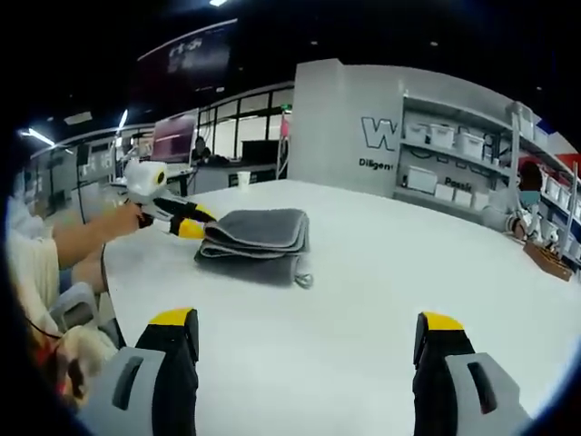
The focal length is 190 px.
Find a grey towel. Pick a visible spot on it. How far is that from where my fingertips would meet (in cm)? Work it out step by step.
Where the fingertips would meet: pixel (317, 305), depth: about 12.8 cm
Grey towel: pixel (255, 245), depth: about 28.7 cm
Ahead = object depth - fingertip depth = 28.7 - 12.8 = 15.9 cm
Right of the fingertips: about -8.1 cm
Down from the fingertips: about -2.6 cm
Straight-line distance = sqrt(ahead^2 + right^2 + down^2) = sqrt(15.9^2 + (-8.1)^2 + (-2.6)^2) = 18.0 cm
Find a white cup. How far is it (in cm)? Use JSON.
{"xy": [242, 174], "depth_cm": 92.7}
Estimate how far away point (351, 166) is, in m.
2.703
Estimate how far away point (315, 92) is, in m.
2.476
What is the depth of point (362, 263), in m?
0.362
